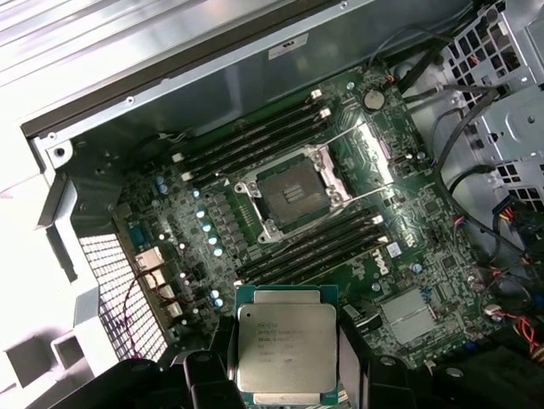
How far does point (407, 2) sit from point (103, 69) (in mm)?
298

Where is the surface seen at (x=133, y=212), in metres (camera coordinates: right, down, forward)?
(-0.137, 0.007, 0.347)

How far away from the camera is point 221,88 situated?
26.5 cm

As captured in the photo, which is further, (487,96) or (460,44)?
(460,44)

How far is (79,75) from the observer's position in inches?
14.52

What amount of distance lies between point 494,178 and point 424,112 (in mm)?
102

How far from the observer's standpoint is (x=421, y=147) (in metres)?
0.361

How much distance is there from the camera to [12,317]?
1.173 ft

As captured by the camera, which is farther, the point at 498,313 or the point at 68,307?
the point at 498,313

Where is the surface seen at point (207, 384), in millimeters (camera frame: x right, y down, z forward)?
(-17, 46, 89)

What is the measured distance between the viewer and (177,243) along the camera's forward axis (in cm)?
34.8

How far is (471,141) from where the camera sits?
0.381 m

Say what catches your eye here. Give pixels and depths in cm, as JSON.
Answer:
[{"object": "coin battery", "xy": [372, 100], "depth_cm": 35.5}, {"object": "green motherboard", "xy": [438, 255], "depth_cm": 35.9}, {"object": "cpu", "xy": [287, 348], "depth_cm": 14.6}]

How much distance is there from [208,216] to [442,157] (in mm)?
229

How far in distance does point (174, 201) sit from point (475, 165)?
316 mm

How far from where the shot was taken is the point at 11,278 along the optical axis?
35.8cm

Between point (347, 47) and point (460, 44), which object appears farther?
point (460, 44)

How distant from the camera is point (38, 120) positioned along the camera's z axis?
199 mm
